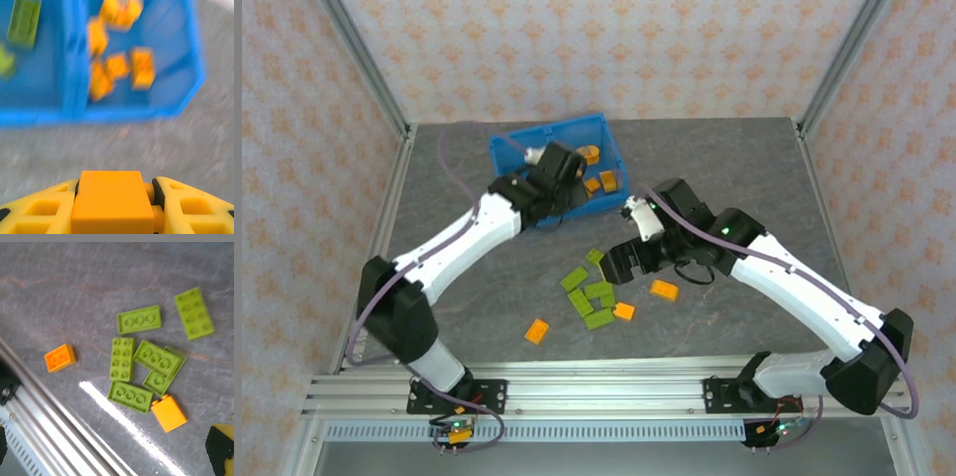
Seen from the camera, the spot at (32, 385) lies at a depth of 38.8 centimetres.
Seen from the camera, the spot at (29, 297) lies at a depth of 41.1 centimetres.
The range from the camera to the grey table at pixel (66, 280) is 37.7 centimetres.
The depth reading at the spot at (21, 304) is 41.8 centimetres.
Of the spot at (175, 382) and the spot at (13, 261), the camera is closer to the spot at (175, 382).
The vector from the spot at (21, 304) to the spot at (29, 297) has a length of 2.5 centimetres.
